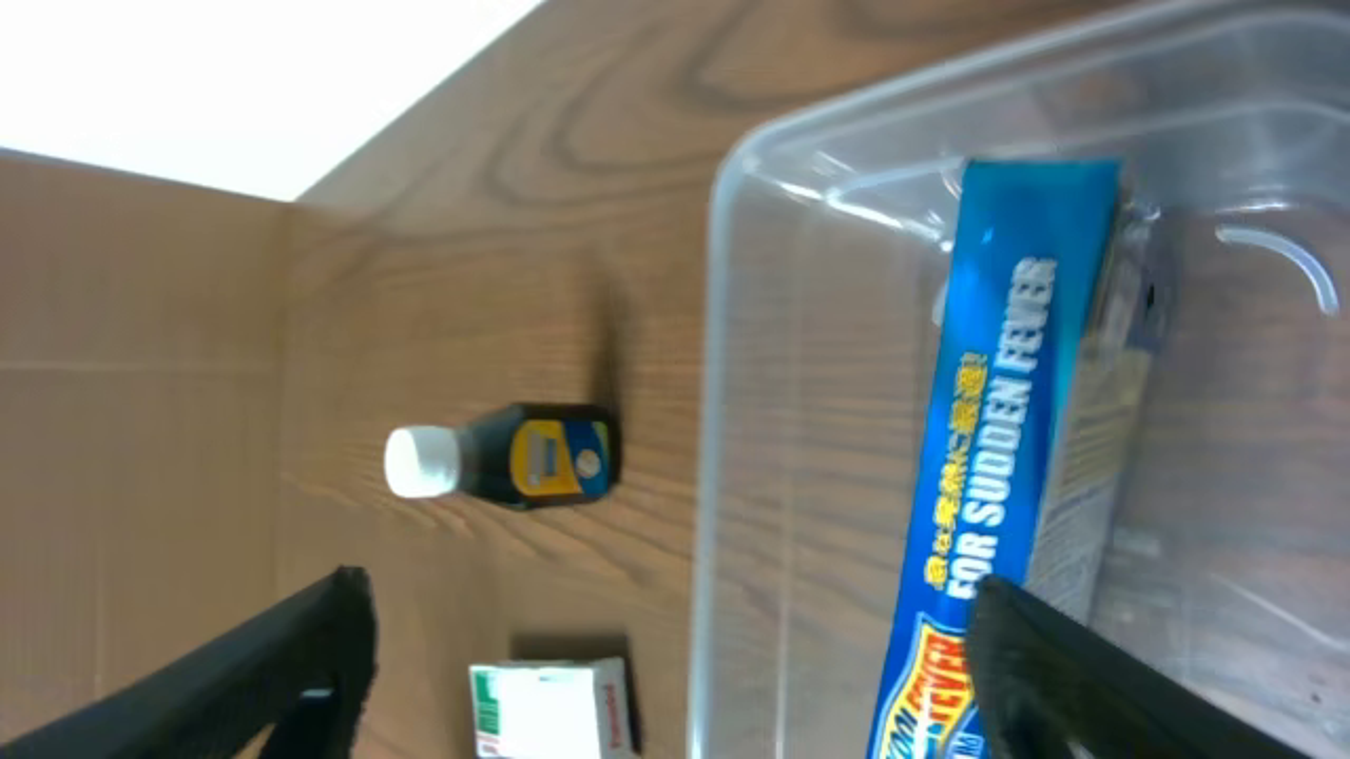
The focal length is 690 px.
To grasp the bottle at (x=532, y=456), what opening width is needed?
Answer: I'd estimate 4.4 cm.
Along its longest axis, how long is the bottle at (x=532, y=456)?
Answer: Approximately 11.2 cm.
Now find how far the container at (x=827, y=452) is from the bottle at (x=532, y=456).
Answer: roughly 13.7 cm
Of the two, the container at (x=827, y=452) and the bottle at (x=532, y=456), which one is farther back?
Answer: My answer is the bottle.
